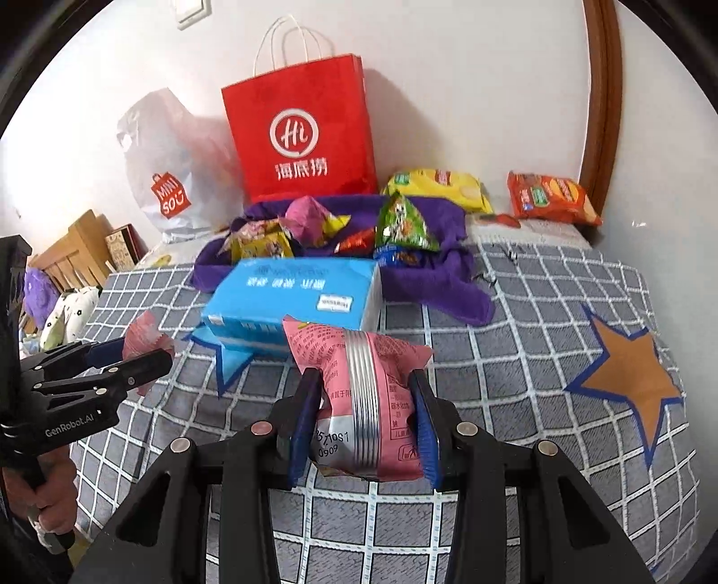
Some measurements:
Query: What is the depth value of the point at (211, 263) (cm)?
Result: ~34.3 centimeters
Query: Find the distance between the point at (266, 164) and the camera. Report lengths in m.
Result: ~0.413 meters
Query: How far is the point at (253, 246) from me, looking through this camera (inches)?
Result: ~12.2 inches
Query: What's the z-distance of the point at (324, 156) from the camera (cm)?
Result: ~39.3 centimeters
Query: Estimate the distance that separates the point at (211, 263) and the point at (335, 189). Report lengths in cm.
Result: ~23.1 centimeters
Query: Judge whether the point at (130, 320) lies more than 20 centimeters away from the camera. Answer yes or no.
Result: yes
